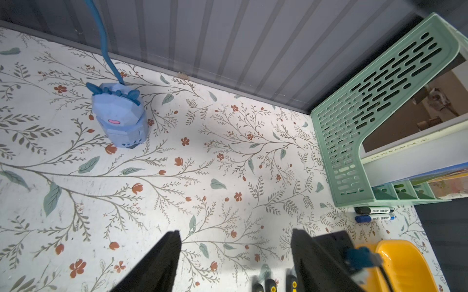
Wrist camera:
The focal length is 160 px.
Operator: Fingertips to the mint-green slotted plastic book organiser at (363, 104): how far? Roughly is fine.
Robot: 40 centimeters.
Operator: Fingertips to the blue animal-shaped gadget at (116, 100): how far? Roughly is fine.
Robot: 20 centimeters.
